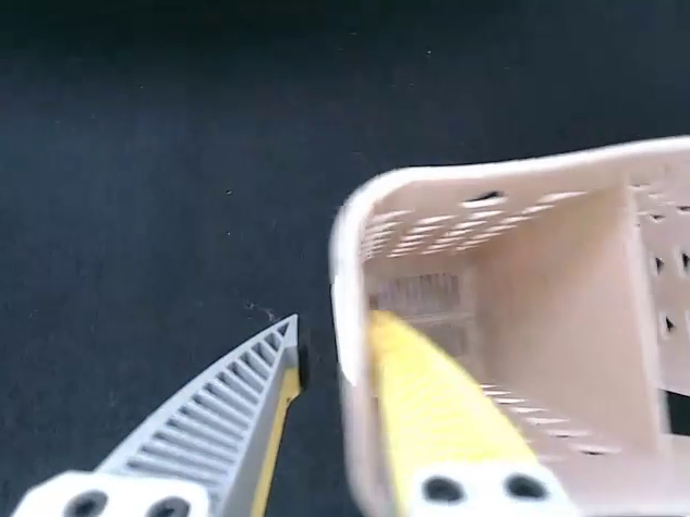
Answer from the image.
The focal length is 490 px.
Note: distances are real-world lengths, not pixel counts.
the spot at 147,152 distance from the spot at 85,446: 150 millimetres
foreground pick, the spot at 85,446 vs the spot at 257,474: the spot at 257,474
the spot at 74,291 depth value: 248 millimetres
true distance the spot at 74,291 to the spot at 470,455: 229 millimetres
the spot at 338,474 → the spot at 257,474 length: 167 millimetres
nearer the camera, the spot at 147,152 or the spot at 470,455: the spot at 470,455
